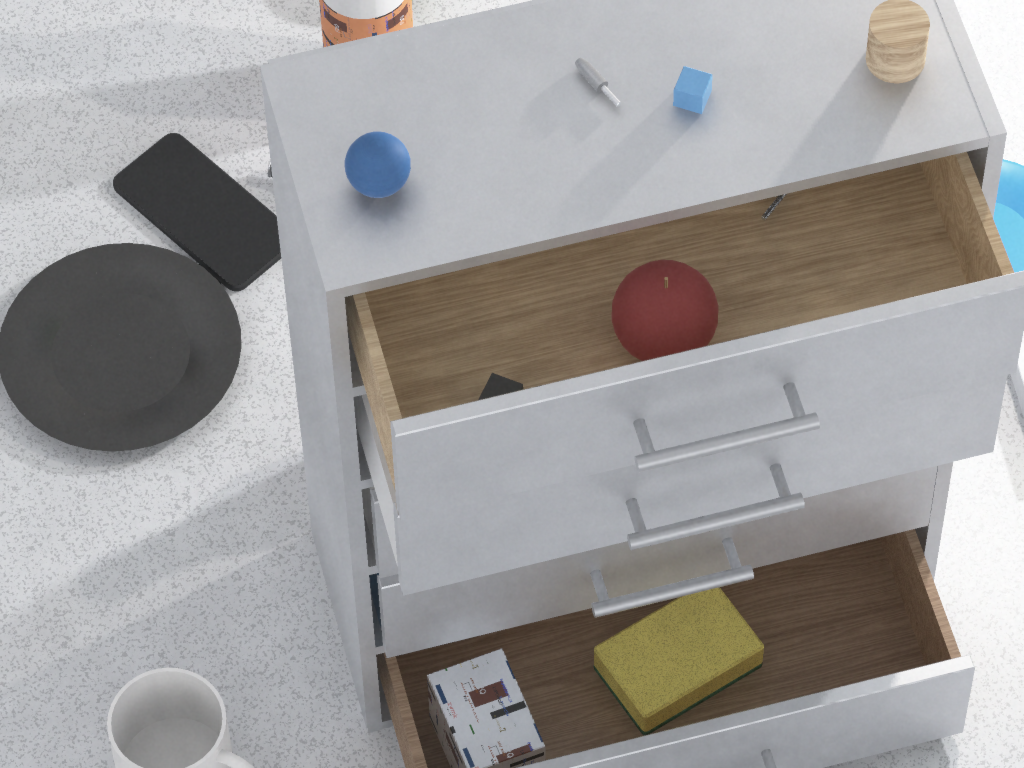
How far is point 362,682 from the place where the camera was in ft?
10.193

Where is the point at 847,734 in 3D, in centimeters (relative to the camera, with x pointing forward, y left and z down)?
(310.3, -25.4, 26.5)

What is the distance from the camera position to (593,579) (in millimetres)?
3021

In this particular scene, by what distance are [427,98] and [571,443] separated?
0.250 metres

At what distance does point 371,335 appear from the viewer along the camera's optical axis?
264.9 centimetres

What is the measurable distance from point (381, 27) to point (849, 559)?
1.908ft

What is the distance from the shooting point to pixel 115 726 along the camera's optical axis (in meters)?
3.116

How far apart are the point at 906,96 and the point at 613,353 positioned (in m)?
0.259

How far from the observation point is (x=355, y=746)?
3.172m

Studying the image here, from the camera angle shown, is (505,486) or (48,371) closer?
(505,486)

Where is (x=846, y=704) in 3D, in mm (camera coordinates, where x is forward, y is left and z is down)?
(3056, -249, 239)

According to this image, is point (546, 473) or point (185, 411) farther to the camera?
point (185, 411)

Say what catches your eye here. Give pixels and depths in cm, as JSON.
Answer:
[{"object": "plate", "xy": [119, 347], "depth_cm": 335.4}, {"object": "cube", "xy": [692, 90], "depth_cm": 267.8}]

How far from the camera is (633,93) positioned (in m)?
2.701

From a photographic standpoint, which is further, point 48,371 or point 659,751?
point 48,371

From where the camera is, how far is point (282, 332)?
132.47 inches

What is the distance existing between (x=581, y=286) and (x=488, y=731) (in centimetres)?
45.2

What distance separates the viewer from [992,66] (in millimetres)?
3493
